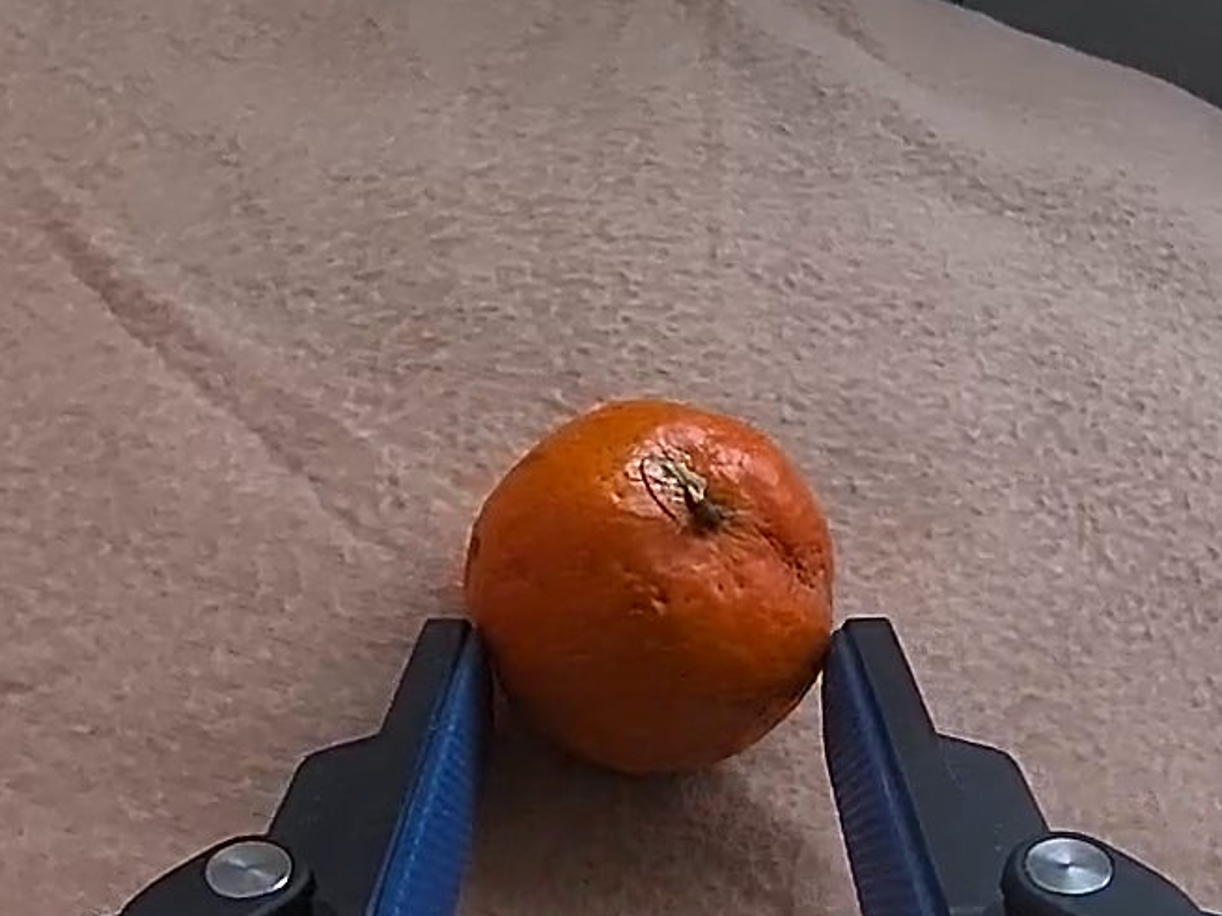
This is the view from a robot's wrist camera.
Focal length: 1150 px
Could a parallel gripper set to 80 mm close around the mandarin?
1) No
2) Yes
2) Yes
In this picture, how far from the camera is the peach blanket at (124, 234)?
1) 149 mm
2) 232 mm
1) 149 mm
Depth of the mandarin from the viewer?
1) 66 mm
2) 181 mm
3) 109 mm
3) 109 mm
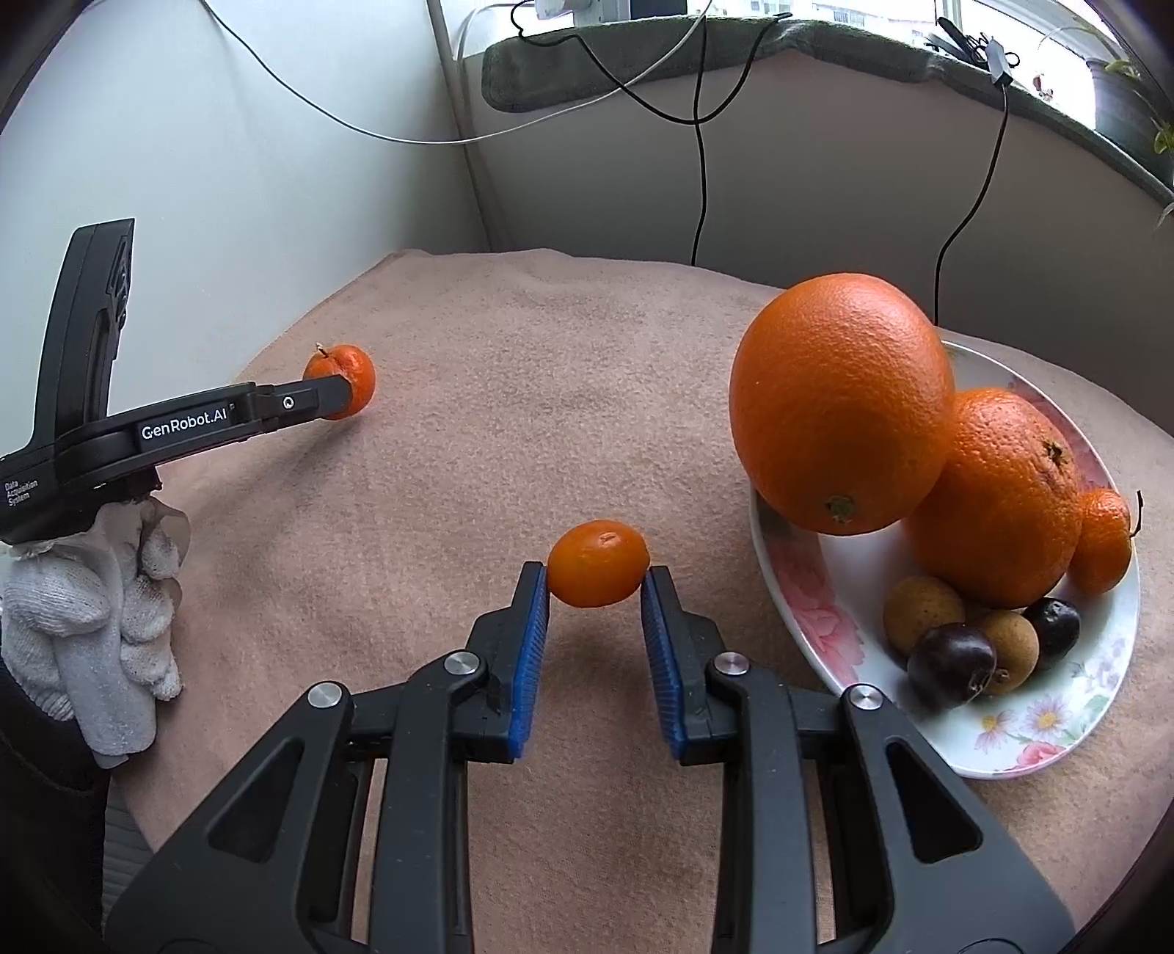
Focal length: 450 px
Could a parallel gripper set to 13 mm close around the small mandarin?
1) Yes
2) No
2) No
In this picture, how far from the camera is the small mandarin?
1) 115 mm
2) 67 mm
1) 115 mm
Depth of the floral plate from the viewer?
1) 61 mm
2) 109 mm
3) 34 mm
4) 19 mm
2) 109 mm
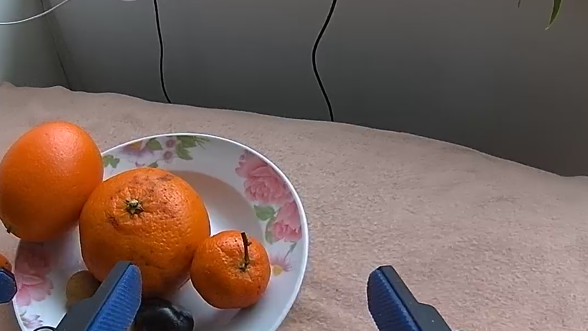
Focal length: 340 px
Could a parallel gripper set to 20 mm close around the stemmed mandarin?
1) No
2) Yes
1) No
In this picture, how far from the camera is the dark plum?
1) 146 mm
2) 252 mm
1) 146 mm
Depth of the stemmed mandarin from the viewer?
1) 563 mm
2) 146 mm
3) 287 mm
2) 146 mm
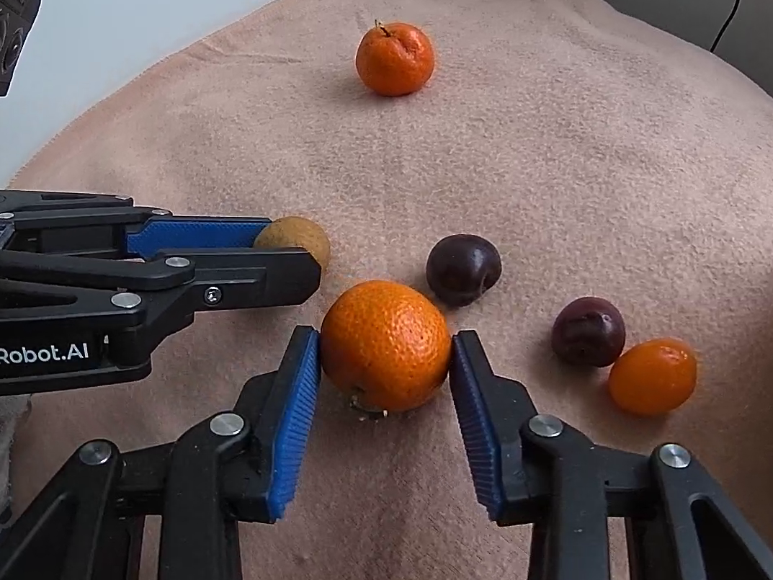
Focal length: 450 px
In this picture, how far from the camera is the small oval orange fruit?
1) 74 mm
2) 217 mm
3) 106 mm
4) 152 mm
3) 106 mm
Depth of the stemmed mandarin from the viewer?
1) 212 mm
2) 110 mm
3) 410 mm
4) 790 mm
1) 212 mm
